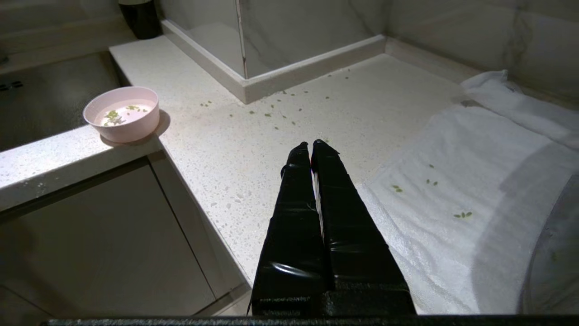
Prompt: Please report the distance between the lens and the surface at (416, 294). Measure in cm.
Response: 29 centimeters

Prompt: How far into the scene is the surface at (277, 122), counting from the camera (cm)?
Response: 54 centimeters

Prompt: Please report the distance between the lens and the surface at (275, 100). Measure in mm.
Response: 592 millimeters

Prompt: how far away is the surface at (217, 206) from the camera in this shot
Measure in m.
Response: 0.40 meters

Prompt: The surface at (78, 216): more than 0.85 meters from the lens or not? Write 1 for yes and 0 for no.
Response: 0

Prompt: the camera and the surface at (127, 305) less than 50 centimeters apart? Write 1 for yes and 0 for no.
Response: 0

